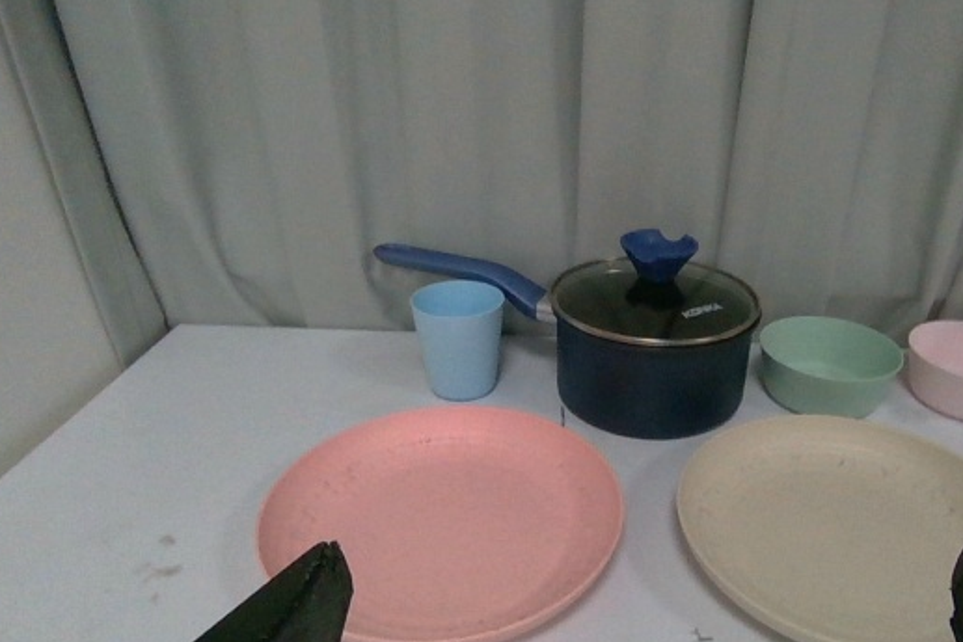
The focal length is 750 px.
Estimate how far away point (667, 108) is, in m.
0.59
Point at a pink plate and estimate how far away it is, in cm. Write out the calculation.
Location: (440, 523)
Edges: (257, 530), (623, 530)
Span in the image = 623 - 257 = 366 px
Physical span ~ 21.9 cm
Depth = focal length * physical span / span in the image = 750 * 21.9 / 366 = 44.9 cm
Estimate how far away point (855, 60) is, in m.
0.56
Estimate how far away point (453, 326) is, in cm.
58.7
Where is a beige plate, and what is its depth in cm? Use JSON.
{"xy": [863, 531], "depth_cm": 48.4}
